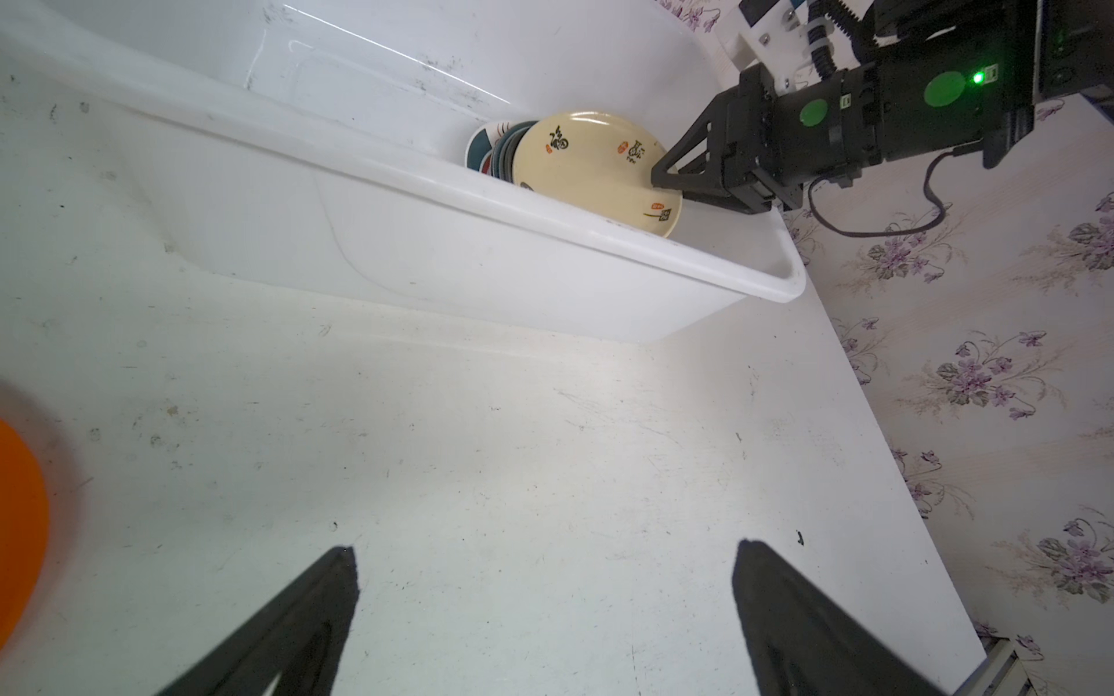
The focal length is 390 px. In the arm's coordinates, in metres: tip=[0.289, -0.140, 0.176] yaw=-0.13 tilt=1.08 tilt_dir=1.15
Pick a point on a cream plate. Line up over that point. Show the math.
Cream plate: pixel (585, 158)
Going straight down, the gripper lands at: (411, 579)
Gap right in the picture ≈ 0.084 m
Gap up in the picture ≈ 0.313 m
Picture right, in the arm's axes = (cos(yaw), sin(yaw)) = (cos(-0.13), sin(-0.13)) = (0.992, -0.130)
Picture up, in the arm's axes = (-sin(yaw), cos(yaw)) = (0.130, 0.992)
Move = gap right × picture right + gap up × picture up = 0.084 × (0.992, -0.130) + 0.313 × (0.130, 0.992) = (0.124, 0.300) m
New position = tip + move = (0.289, -0.140) + (0.124, 0.300) = (0.413, 0.160) m
Length of the move = √(0.124² + 0.300²) = 0.325 m
Lined up to begin with (within 0.02 m)? 0.325 ≥ 0.02, so no
